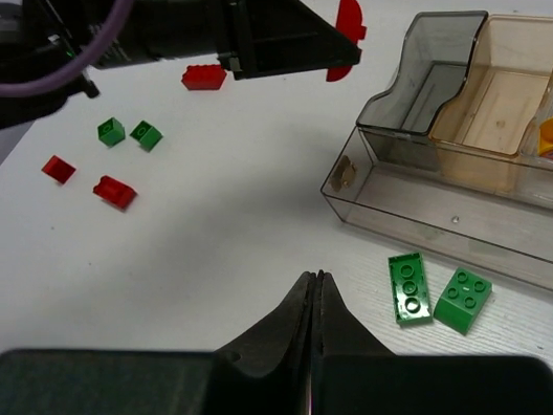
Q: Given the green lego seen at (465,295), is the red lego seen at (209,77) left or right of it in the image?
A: left
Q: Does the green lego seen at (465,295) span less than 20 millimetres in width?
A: nope
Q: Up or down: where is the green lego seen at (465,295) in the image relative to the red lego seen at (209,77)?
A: down
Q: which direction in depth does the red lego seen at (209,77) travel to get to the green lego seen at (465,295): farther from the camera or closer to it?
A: closer
